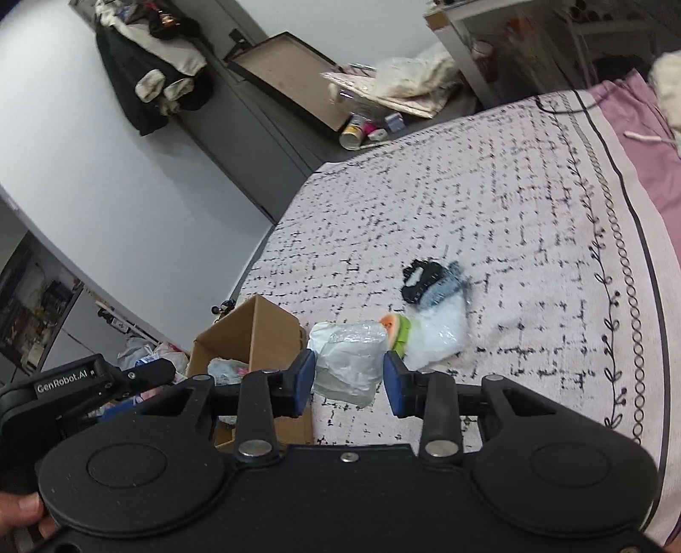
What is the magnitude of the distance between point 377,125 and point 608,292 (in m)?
0.807

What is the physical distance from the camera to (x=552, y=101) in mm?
415

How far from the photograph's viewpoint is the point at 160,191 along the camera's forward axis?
53.06 inches

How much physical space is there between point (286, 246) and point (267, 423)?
60.1 centimetres

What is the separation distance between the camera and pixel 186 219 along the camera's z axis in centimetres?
146.3

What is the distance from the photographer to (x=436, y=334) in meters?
0.279

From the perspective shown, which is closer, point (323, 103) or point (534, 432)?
point (534, 432)

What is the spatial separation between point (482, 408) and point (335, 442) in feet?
0.886

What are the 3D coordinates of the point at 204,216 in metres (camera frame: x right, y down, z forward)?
(-0.769, -0.339, 1.551)

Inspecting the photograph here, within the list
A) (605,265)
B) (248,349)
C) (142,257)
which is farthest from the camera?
(142,257)

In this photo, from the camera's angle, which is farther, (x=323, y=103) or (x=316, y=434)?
(x=323, y=103)

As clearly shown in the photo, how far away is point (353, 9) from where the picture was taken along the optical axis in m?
0.785

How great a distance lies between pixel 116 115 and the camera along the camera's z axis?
1.104 m

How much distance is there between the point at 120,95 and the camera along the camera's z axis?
3.281ft

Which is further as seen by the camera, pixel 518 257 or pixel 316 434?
pixel 316 434

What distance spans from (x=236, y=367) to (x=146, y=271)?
1.207 metres

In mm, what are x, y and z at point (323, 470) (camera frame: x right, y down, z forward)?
(-5, 35, 51)

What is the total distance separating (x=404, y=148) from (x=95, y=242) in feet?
4.372

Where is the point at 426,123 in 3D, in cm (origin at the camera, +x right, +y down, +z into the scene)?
(19.3, -38.8, 70.6)

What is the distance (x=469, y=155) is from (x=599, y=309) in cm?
34.4

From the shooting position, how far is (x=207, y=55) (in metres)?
1.030

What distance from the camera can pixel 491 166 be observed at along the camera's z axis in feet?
1.385

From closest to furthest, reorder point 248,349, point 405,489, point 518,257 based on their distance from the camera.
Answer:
point 405,489 → point 518,257 → point 248,349
